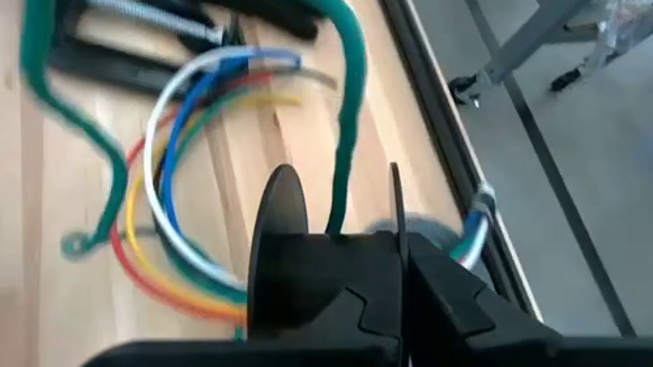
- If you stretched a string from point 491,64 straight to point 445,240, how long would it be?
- 51.9 inches.
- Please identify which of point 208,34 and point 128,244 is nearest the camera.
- Point 128,244.
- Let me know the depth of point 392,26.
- 17.4 inches.
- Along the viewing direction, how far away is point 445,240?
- 10.4 inches.
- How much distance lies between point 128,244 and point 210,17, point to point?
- 7.9 inches.
